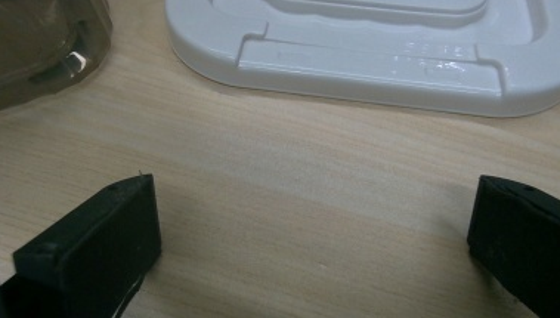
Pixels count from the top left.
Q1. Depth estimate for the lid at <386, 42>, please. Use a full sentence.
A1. The camera is separated from the lid at <386, 42> by 124 mm.

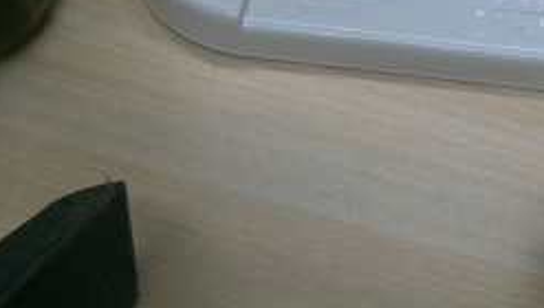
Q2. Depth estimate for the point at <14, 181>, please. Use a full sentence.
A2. The camera is separated from the point at <14, 181> by 115 mm.

